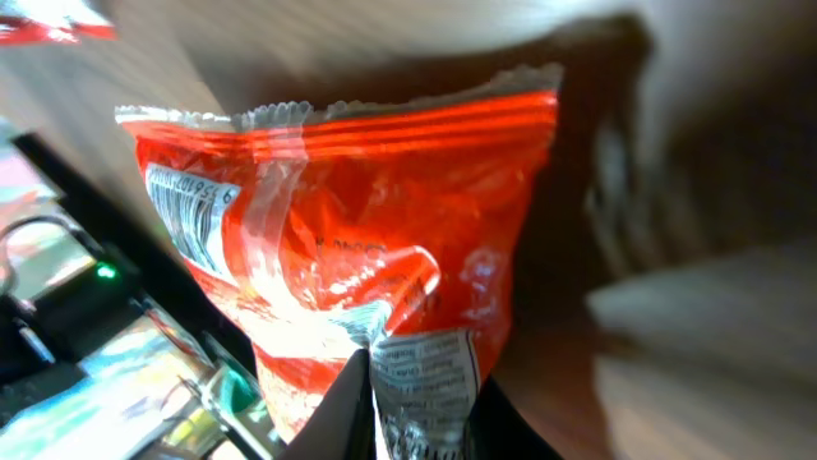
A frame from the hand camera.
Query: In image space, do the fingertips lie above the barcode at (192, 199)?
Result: no
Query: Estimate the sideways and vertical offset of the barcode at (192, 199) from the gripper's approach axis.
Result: left 2.2 in / up 1.3 in
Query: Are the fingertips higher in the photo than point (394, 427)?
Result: yes
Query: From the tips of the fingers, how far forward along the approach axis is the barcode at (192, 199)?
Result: ~1.2 in
